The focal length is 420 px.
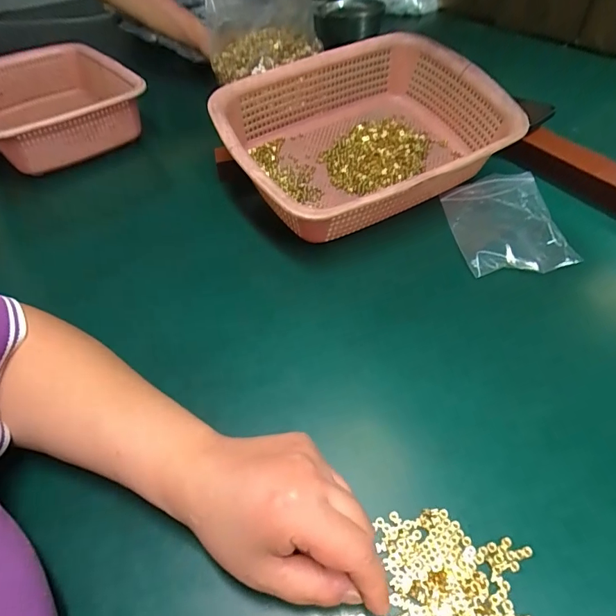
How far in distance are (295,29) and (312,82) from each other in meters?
0.12

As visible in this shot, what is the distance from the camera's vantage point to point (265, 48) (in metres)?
0.58

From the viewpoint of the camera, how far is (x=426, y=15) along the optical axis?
3.006 ft

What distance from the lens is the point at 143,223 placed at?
689 mm

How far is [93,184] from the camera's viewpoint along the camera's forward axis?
0.63 meters

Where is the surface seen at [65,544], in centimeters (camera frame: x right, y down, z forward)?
(-14.9, 14.6, 26.2)

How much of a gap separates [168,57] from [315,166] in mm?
655

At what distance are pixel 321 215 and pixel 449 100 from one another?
0.931ft

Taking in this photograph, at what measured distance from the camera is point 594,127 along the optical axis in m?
0.69

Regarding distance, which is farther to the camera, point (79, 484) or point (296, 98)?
point (296, 98)

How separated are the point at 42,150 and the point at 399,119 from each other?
0.46 metres

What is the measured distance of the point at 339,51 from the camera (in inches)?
19.77

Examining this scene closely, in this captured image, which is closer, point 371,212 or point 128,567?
point 128,567

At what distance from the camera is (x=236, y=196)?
55.2 cm

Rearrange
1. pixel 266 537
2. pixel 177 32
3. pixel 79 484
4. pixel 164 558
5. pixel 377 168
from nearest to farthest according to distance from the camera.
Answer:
pixel 266 537 < pixel 164 558 < pixel 79 484 < pixel 377 168 < pixel 177 32

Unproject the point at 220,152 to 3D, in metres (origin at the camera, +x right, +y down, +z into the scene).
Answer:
(-0.109, -0.196, 0.534)

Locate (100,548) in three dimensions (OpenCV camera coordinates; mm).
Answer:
(-127, 147, 259)

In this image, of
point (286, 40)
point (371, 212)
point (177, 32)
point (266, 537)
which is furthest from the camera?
point (177, 32)

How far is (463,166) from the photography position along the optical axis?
1.355 ft

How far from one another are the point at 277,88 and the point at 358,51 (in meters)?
0.11

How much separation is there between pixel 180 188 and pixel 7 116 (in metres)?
0.36

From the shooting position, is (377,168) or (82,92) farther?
(82,92)

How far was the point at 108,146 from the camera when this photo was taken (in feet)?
1.97
